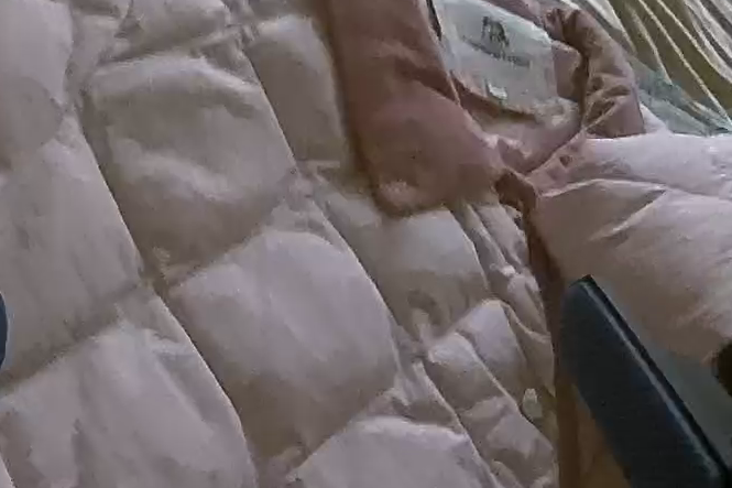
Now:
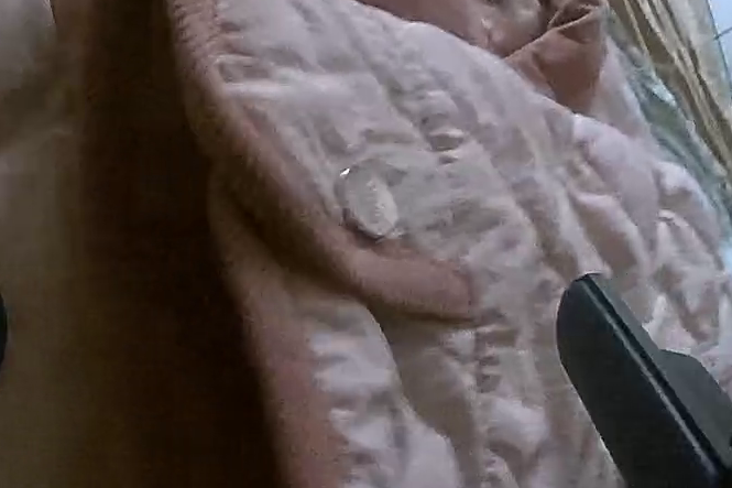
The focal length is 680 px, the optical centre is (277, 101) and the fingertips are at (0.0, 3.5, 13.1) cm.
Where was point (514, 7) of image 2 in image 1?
[544, 118]
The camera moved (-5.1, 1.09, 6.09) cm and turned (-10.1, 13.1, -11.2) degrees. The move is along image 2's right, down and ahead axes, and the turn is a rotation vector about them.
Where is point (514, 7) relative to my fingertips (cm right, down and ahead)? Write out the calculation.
In image 1: (544, 118)
Lens distortion: noticeable, but triangulation still works here
Corrected for the turn = (544, 118) rotated by (10.1, -13.1, 11.2) degrees = (382, 35)
Shift in x = 382 − 514 = -132 px
Pixels from centre = 382 − 277 = 105 px
Depth = (focal length × move right − pixels from centre × move ahead) / shift = (680 × (-5.1) − 105 × 6.09) / (-132) = (-3468 − 639.45) / (-132) = -4107.45 / (-132) = 31.1 cm
Right of the camera ≈ 11.4 cm
Down from the camera ≈ -4.5 cm
From the fingertips = (right, down, depth) − fingertips = (11.4, -4.5, 31.1) − (0.0, 3.5, 13.1) = (11.4, -8.0, 18.0) cm
Between the fingers? no
